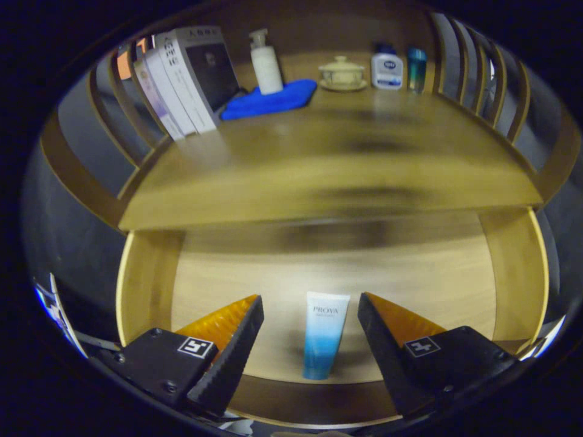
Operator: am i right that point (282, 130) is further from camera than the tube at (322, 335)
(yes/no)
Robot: yes
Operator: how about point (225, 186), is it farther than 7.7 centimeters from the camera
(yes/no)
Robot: yes
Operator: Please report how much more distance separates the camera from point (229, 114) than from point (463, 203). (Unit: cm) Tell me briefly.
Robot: 14.3 centimeters, approximately.
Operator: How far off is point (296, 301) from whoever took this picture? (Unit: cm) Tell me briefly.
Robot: About 20.0 centimeters from the camera.
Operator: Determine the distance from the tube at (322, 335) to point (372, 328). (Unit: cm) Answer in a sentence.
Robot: They're about 9.9 centimeters apart.
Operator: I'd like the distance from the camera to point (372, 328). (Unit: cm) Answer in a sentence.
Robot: It's 9.8 centimeters away.
